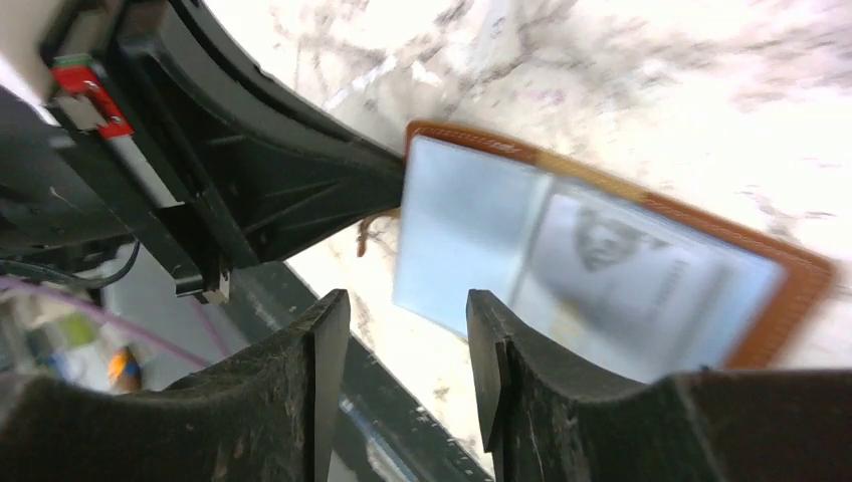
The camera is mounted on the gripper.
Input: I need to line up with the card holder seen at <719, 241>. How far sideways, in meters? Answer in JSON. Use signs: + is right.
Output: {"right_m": 0.099}
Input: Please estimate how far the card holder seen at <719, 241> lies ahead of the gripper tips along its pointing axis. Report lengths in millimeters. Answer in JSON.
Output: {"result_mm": 6}
